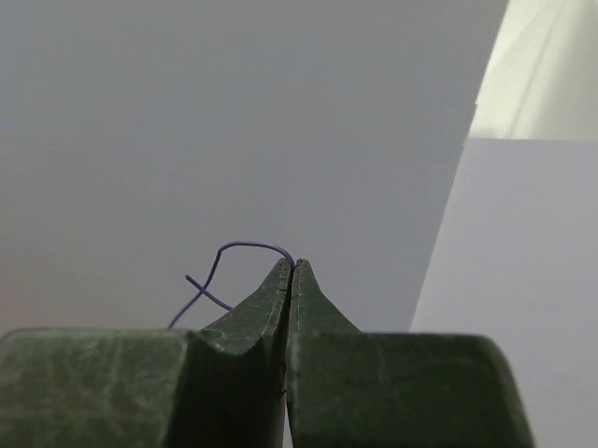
**Which is the more faraway one, the spot at column 521, row 321 or the spot at column 398, row 328?**
spot at column 398, row 328

**Between the spot at column 577, row 170 and the spot at column 396, row 317, which is nearer the lens?**
spot at column 577, row 170

**Tell me how far into the scene the spot at column 18, row 93 sits, measured from the camera. Use millimeters. Digits only.**
550

**Please compute the straight-line distance between the spot at column 396, row 317 and the spot at column 67, row 99. Use millimeters. Digits only.**
681

**Estimate the real-world distance between the spot at column 398, row 328 and the spot at column 18, row 93. Use millimeters. Digits only.**
765

**What's the depth of the spot at column 86, row 25 in this frame, in millimeters? Digits only.**
523

